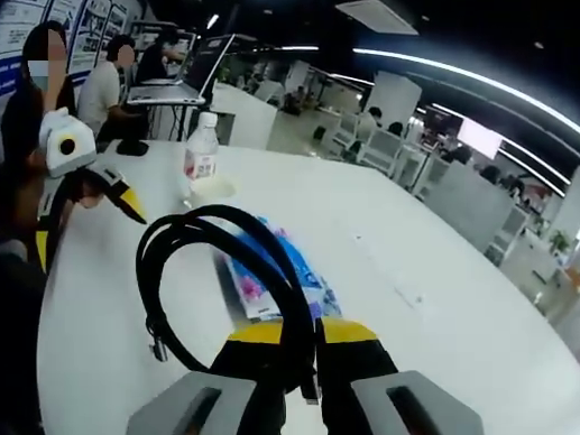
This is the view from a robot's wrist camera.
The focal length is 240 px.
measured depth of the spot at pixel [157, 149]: 61 centimeters
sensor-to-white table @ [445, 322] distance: 36 centimeters
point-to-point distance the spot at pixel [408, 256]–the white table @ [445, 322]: 20 centimeters
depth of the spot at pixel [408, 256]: 52 centimeters
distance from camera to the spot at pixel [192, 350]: 22 centimeters
